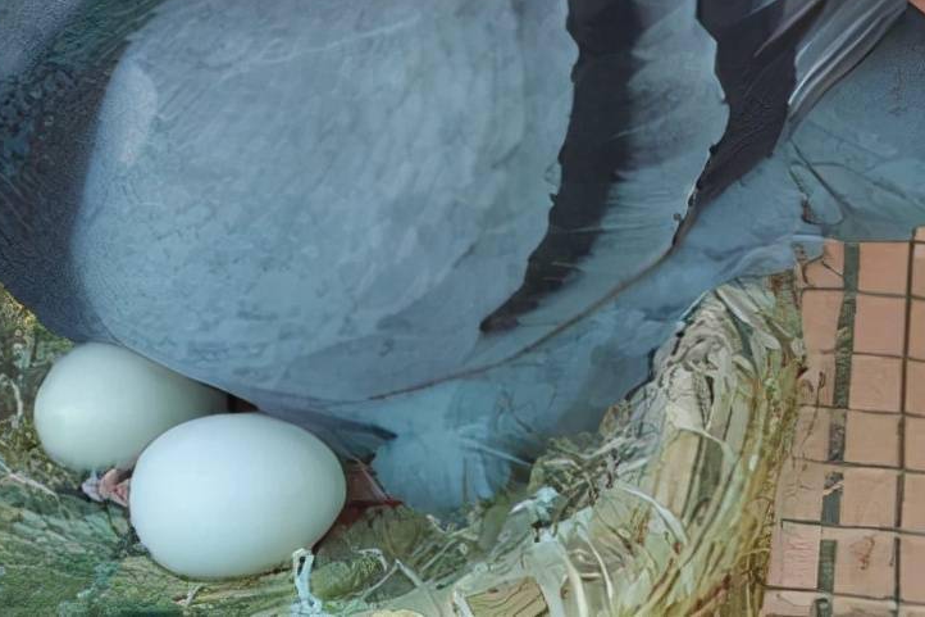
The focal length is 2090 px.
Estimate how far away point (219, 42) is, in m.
0.396
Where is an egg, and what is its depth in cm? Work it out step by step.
Location: (235, 495)
Endpoints: (130, 513), (343, 476)
Apparent span = √((343 - 130)² + (513 - 476)²) = 216 px
True span ≈ 4.1 cm
Depth = focal length · true span / apparent span = 2090 · 4.1 / 216 = 39.7 cm
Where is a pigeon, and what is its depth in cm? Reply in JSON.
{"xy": [496, 103], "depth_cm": 39.1}
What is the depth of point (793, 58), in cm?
40.5
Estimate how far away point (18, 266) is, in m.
0.407
